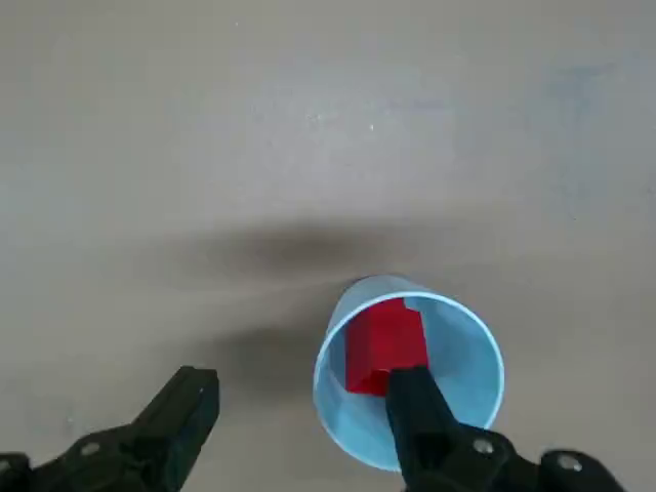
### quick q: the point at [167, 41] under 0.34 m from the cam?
Yes

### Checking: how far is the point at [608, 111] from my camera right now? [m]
Approx. 0.226 m

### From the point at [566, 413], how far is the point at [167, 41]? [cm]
Approx. 32.7 cm

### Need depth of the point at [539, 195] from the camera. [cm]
Approx. 23.2 cm

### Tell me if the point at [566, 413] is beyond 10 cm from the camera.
Yes

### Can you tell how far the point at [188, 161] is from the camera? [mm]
Approx. 224 mm

